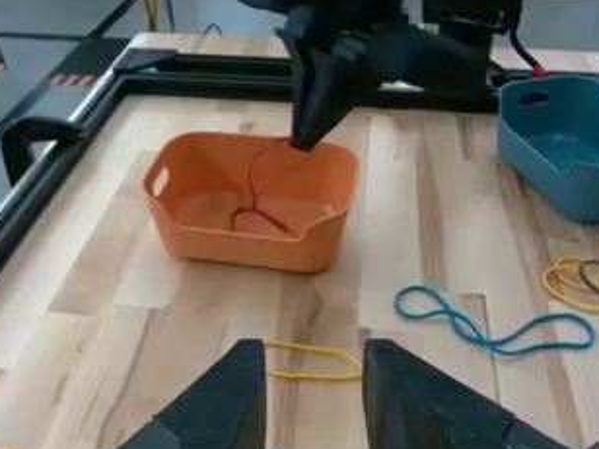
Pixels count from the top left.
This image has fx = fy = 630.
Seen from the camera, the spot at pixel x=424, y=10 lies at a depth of 0.631m.
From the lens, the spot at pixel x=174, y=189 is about 0.509m away.
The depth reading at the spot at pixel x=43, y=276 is 0.461m.
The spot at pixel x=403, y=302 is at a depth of 0.448m.
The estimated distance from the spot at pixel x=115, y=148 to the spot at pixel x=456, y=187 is 0.321m.
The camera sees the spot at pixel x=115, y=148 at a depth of 0.607m.
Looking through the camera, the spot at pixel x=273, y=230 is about 0.508m away.
